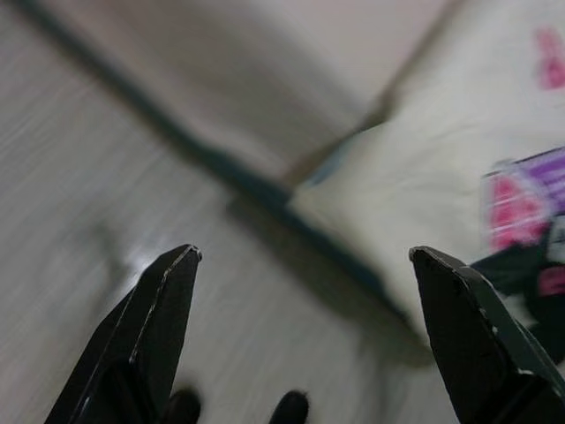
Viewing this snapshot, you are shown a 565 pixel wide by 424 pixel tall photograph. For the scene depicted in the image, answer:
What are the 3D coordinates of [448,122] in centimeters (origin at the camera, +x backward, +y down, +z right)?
(-36.9, -9.0, 16.9)

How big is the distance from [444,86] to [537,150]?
0.141m

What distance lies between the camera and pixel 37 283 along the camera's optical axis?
59.3 cm

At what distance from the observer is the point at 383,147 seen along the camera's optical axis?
358 millimetres

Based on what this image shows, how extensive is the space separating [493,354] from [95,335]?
3.14 inches

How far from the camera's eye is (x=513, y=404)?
0.210 ft

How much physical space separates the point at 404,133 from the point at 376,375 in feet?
2.122

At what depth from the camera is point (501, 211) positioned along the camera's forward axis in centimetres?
38.0

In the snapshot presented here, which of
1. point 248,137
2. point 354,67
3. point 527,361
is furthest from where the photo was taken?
point 248,137

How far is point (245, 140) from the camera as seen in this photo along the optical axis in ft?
1.578

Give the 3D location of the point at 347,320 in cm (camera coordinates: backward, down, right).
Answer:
(-81.9, 25.0, 14.2)

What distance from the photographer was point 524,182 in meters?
0.395

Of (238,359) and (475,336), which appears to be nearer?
(475,336)

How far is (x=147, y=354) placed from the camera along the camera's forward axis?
0.070 metres

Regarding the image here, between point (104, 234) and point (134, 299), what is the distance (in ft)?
2.105

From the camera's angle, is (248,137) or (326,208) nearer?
(326,208)

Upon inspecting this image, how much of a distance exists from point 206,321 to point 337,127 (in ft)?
1.478

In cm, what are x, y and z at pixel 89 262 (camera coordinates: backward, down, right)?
(-62.6, 9.2, -34.1)

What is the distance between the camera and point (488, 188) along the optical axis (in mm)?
376

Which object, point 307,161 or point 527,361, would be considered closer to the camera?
point 527,361

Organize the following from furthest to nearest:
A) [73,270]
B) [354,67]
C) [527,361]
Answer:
[73,270] > [354,67] > [527,361]

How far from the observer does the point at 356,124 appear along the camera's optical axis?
1.195 ft

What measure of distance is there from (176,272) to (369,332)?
0.826 metres
